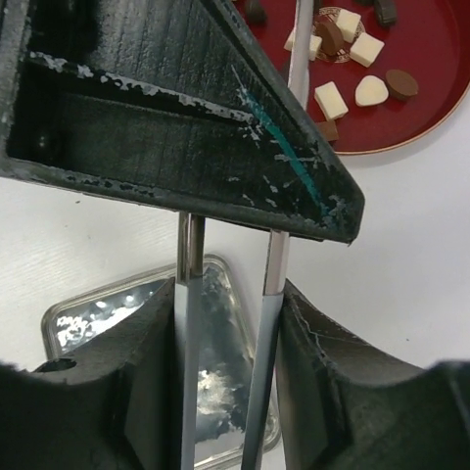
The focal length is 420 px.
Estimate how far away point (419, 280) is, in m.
0.417
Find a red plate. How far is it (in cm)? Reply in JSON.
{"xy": [433, 39], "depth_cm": 46.5}
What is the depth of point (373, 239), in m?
0.424
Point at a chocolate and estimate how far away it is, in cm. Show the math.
Location: (401, 83)
Edge pixels: (394, 70), (409, 98)
Size in pixels = √((409 − 394)² + (98 − 70)²) = 32 px
Physical size ≈ 3.4 cm
Depth = focal length × physical size ÷ size in pixels = 420 × 3.4 ÷ 32 = 44.6 cm
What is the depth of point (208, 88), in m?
0.096
